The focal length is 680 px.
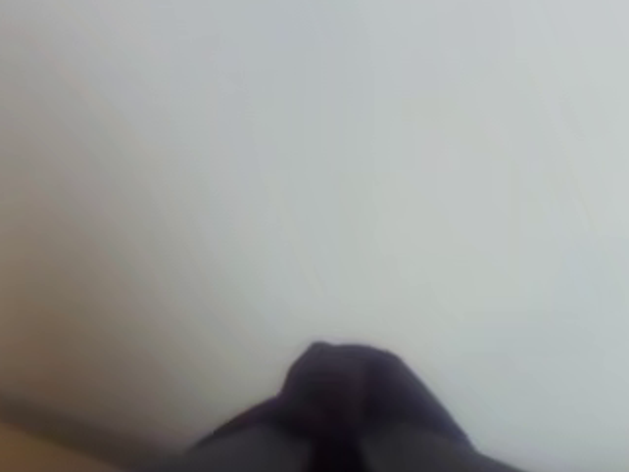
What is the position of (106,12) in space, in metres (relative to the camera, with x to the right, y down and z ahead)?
(-0.201, -0.215, 0.602)

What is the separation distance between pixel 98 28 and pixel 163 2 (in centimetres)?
8.4

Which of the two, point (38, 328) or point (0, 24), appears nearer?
point (0, 24)

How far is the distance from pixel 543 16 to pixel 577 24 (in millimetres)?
25

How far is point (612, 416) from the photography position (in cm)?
56.4

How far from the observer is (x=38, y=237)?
772 millimetres

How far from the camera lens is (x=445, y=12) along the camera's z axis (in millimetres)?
482

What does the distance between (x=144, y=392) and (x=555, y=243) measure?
529 mm

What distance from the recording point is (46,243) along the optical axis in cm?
77.0

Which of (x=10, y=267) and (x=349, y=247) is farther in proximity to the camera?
(x=10, y=267)

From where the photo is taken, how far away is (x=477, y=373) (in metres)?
0.603

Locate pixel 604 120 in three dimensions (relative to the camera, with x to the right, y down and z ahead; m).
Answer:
(0.216, -0.087, 0.466)

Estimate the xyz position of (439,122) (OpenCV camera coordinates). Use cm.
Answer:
(9.8, -9.0, 52.1)

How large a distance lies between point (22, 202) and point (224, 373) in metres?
0.318

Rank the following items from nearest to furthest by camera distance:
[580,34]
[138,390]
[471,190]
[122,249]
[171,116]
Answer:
[580,34]
[471,190]
[171,116]
[122,249]
[138,390]

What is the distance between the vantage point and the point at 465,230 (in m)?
0.550

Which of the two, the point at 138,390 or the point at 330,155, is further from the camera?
the point at 138,390

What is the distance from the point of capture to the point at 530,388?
23.16 inches

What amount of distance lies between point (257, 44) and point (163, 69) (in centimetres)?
10.3

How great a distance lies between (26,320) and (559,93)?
0.724 metres

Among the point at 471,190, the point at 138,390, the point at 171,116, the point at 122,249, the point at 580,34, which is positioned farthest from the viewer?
the point at 138,390

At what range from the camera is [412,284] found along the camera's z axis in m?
0.591

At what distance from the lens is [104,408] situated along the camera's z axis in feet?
2.802
